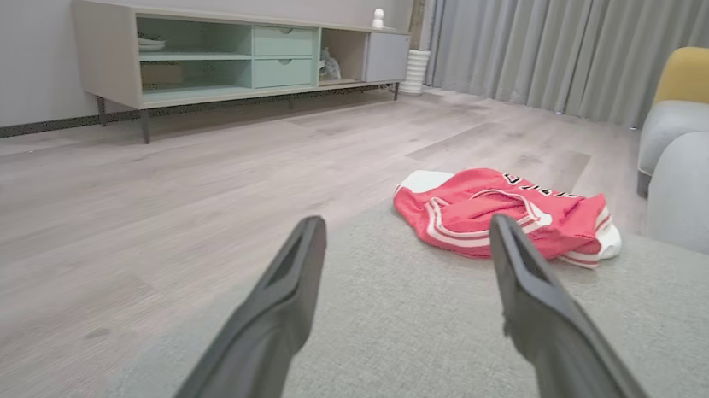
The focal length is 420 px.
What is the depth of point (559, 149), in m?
2.382
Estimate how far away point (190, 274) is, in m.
0.928
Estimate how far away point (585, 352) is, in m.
0.069
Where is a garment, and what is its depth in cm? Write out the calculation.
Pixel: (463, 203)
Endpoints: (395, 204), (612, 225)
Apparent size = √((612 − 395)² + (225 − 204)²) = 218 px
Physical size ≈ 23.7 cm
Distance from the camera = focal length × physical size ÷ apparent size = 420 × 23.7 ÷ 218 = 45.7 cm
